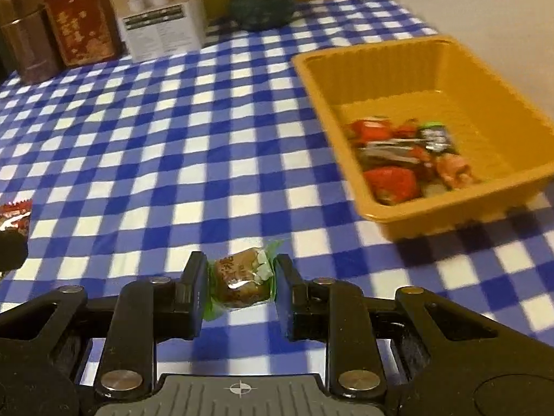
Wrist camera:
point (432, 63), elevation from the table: 0.035 meters.
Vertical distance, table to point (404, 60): 0.043 meters.
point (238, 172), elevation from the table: 0.000 meters.
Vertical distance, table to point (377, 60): 0.047 meters.
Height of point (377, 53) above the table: 0.055 meters.
